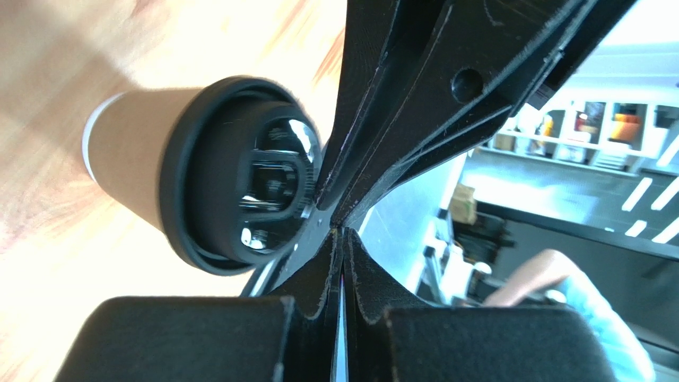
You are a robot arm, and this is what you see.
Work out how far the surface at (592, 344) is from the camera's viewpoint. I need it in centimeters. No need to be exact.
The depth of the surface at (592, 344) is 3 cm.

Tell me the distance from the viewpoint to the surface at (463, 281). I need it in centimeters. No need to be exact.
From the lens, the surface at (463, 281) is about 105 cm away.

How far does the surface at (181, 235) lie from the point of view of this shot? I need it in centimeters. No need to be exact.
The estimated depth of the surface at (181, 235) from the camera is 12 cm.

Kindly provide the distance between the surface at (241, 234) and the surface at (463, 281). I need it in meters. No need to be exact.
The real-world distance between the surface at (241, 234) and the surface at (463, 281) is approximately 1.04 m.

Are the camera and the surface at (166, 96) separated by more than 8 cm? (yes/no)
Yes.

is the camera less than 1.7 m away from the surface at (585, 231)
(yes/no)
No.

